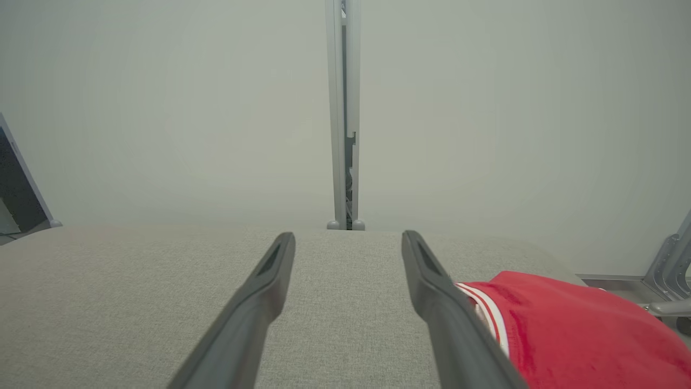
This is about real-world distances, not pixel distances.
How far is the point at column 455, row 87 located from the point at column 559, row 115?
26.7cm or so.
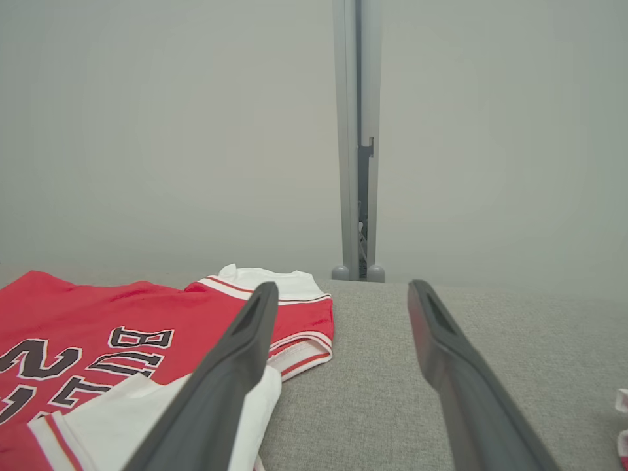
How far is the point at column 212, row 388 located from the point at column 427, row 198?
60.4cm or so.
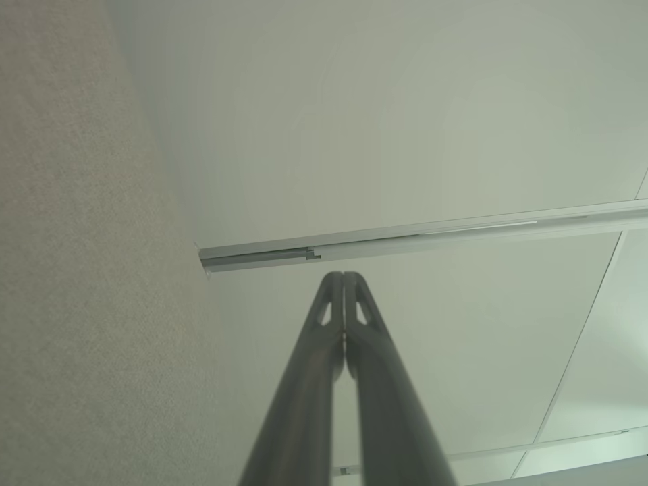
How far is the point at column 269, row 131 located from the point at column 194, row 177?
17.3cm or so.
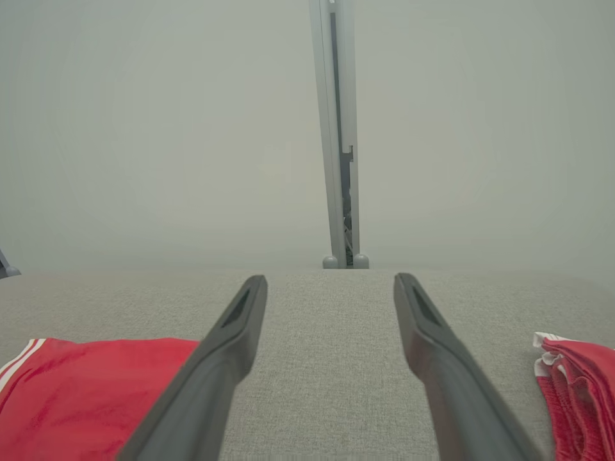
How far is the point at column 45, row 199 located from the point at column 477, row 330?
103.6cm or so.
